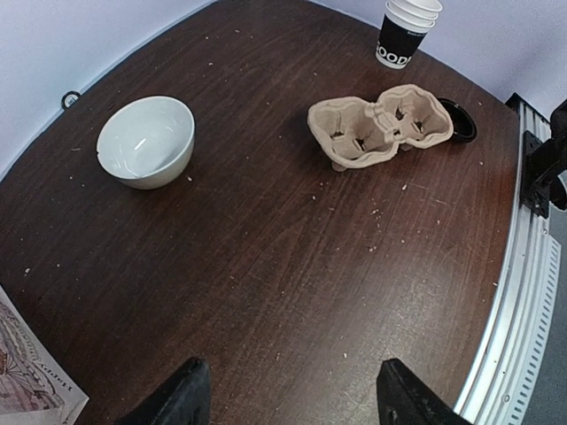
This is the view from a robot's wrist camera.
> how far away is the spot at pixel [70, 105] from the camera in this shot
I need it in cm. Use a full sentence.
The spot at pixel [70, 105] has a depth from the camera of 37.9cm.
> Please determine how far apart the spot at pixel [295, 196] and the spot at pixel [332, 293] are. I need it in cm. Use a full sentence.
A string stretched from the spot at pixel [295, 196] to the spot at pixel [332, 293] would measure 12.0cm.
> i need the depth for the spot at pixel [295, 196]
I need it in cm. Use a full sentence.
The distance from the camera to the spot at pixel [295, 196] is 35.0cm.
> Camera distance of the spot at pixel [332, 293]? I need it in cm. Use a full sentence.
The depth of the spot at pixel [332, 293] is 30.9cm.
> Which has the larger depth value, the spot at pixel [359, 223] or the spot at pixel [356, 362]? Use a full sentence.
For the spot at pixel [359, 223] versus the spot at pixel [356, 362], the deeper object is the spot at pixel [359, 223].
> Depth to the spot at pixel [498, 318], please. I need it in cm. Use a full sentence.
The range from the camera to the spot at pixel [498, 318] is 31.2cm.
> Looking at this photo, what's the depth of the spot at pixel [132, 50]? I need it in cm. Use a full sentence.
From the look of it, the spot at pixel [132, 50] is 44.1cm from the camera.
> I'd like to know the distance between the spot at pixel [132, 50] and the spot at pixel [359, 223]. I need it in cm. Use a full sentence.
The straight-line distance between the spot at pixel [132, 50] and the spot at pixel [359, 223] is 50.5cm.
